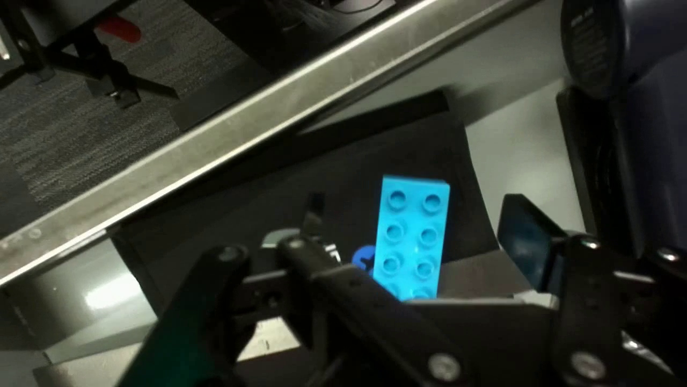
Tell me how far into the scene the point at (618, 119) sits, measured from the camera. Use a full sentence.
The estimated depth of the point at (618, 119) from the camera is 188mm.

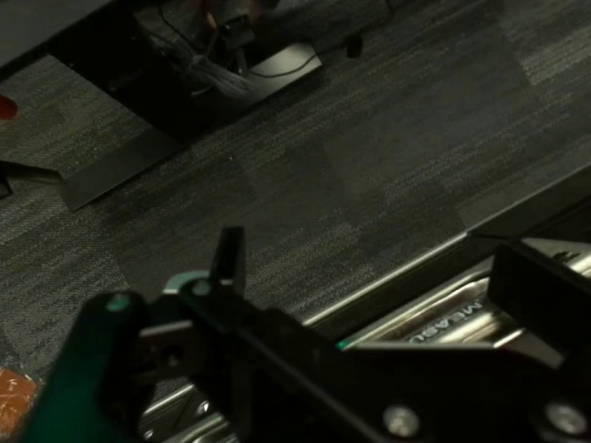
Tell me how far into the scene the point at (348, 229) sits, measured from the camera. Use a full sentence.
The estimated depth of the point at (348, 229) from the camera is 1083mm.

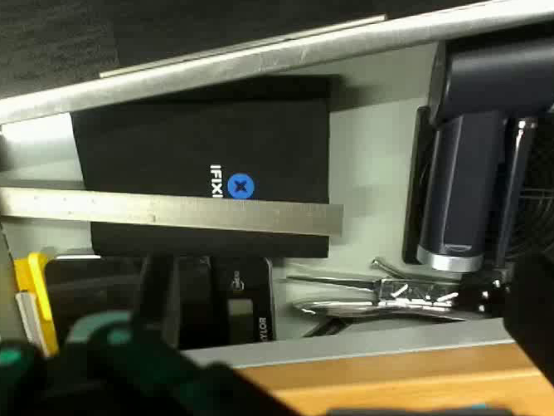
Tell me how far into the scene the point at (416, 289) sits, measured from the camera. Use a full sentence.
The estimated depth of the point at (416, 289) from the camera is 519mm.

